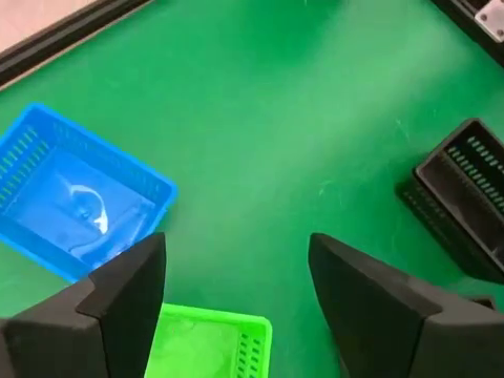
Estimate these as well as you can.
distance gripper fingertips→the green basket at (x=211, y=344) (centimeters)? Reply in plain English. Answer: Measured from the fingertips, the green basket at (x=211, y=344) is 24.2 centimeters away.
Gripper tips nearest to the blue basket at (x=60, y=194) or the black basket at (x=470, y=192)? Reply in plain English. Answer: Of the blue basket at (x=60, y=194) and the black basket at (x=470, y=192), the fingers are closer to the blue basket.
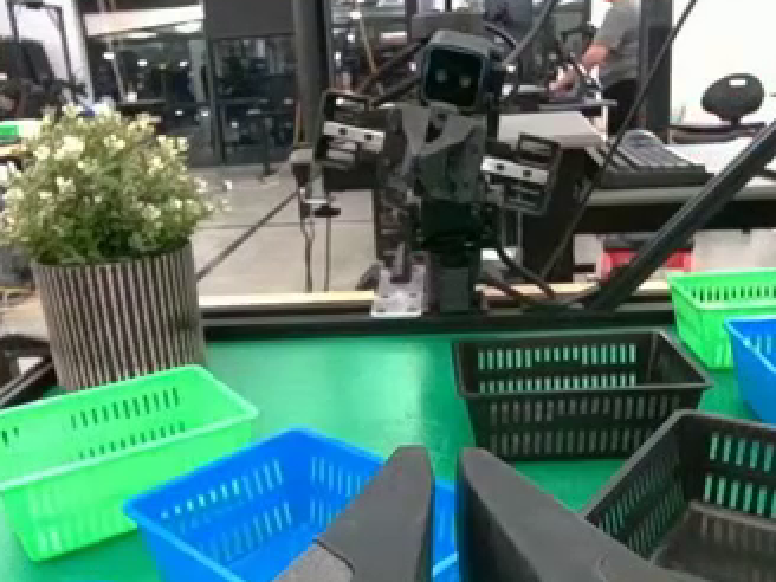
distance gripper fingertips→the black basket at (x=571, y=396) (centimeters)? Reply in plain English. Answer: Measured from the fingertips, the black basket at (x=571, y=396) is 36.7 centimeters away.
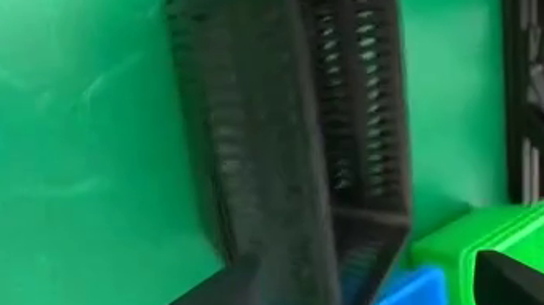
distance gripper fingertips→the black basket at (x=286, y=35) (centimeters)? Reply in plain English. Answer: Measured from the fingertips, the black basket at (x=286, y=35) is 9.5 centimeters away.
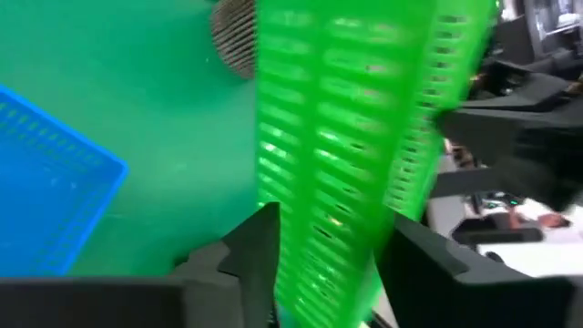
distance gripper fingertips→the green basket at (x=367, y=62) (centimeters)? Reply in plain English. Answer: Measured from the fingertips, the green basket at (x=367, y=62) is 5.9 centimeters away.
